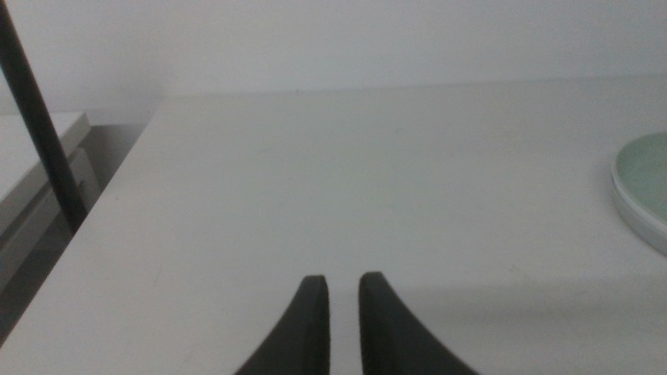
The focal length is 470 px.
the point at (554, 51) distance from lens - 58 cm
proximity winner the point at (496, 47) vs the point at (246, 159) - the point at (246, 159)
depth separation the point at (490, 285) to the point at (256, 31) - 26 cm
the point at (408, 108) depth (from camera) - 55 cm
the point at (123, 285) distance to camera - 32 cm
